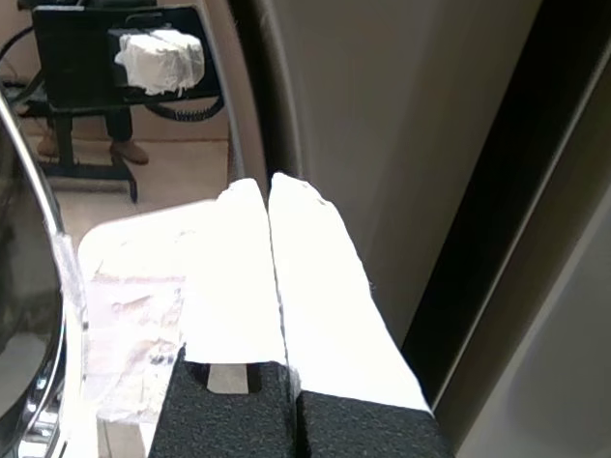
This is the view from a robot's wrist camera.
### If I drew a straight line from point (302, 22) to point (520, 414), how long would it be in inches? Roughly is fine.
distance from point (302, 22) to point (520, 414) is roughly 8 inches

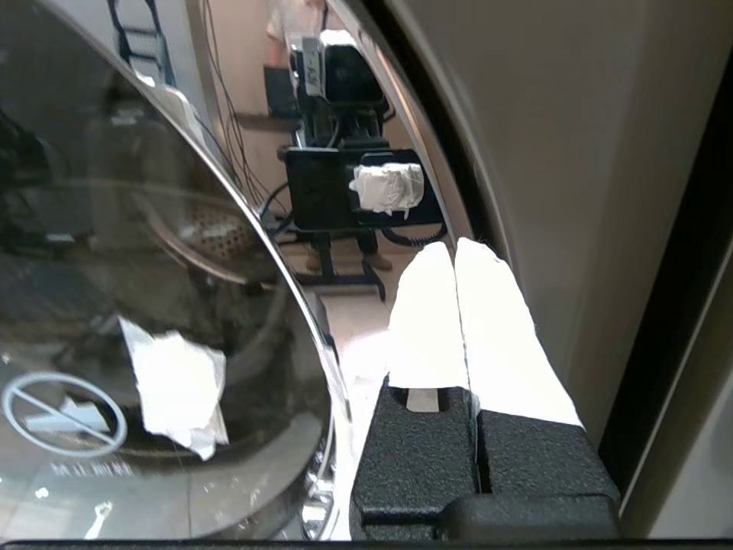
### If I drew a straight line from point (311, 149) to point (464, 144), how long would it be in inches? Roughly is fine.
distance from point (311, 149) to point (464, 144) is roughly 2 inches

